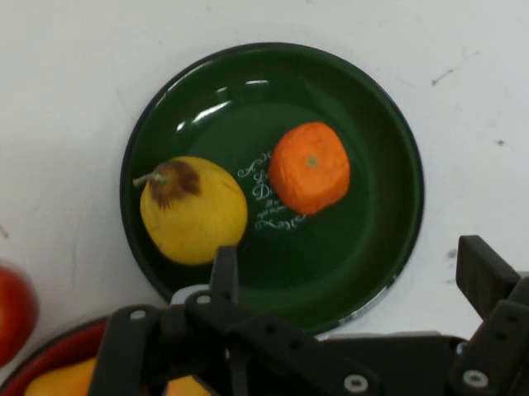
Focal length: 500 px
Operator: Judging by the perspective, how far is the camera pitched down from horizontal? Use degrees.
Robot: 76
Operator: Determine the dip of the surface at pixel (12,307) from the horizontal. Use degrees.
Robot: 63
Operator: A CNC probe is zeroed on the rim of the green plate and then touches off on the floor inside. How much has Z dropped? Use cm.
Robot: 3.0
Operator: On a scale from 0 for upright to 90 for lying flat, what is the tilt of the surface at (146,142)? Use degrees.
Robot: 45
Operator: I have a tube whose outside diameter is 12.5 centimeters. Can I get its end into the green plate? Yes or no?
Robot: yes
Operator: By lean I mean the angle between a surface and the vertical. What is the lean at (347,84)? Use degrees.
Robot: 42
